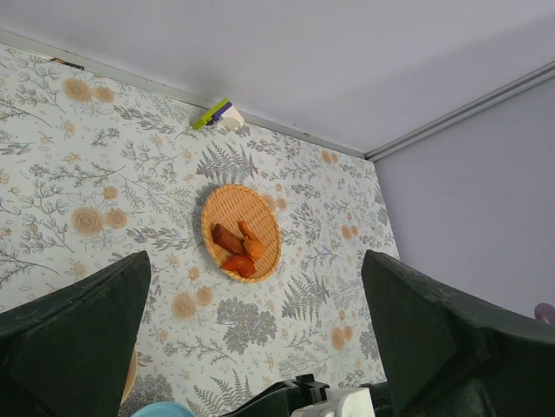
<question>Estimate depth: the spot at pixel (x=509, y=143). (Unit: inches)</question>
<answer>It's about 36.9 inches away.</answer>
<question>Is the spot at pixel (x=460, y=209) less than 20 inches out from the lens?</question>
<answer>No</answer>
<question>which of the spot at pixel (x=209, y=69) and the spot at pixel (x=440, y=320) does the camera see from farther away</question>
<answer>The spot at pixel (x=209, y=69), by depth.</answer>
